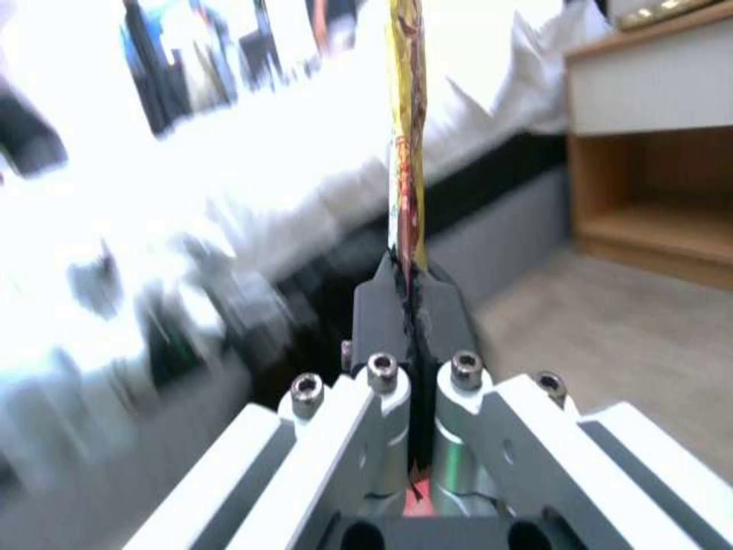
Looking at this photo, what's the depth of pixel (686, 111)?
1. 16.6 inches
2. 30.1 inches
Answer:
2. 30.1 inches
Looking at this photo, what's the depth of pixel (570, 226)?
1. 47.5 inches
2. 26.3 inches
Answer:
1. 47.5 inches
Looking at this photo, what's the depth of pixel (526, 182)?
1. 86.5 inches
2. 11.0 inches
3. 21.9 inches
4. 43.5 inches
Answer:
4. 43.5 inches
Looking at this photo, what's the depth of pixel (113, 481)?
1. 30.1 inches
2. 53.2 inches
Answer:
1. 30.1 inches
Looking at this photo, what's the depth of pixel (592, 183)?
1. 27.4 inches
2. 43.1 inches
3. 17.4 inches
4. 11.0 inches
Answer:
2. 43.1 inches
Looking at this photo, what's the depth of pixel (679, 379)?
1. 43.7 inches
2. 26.3 inches
3. 72.4 inches
4. 15.9 inches
Answer:
2. 26.3 inches
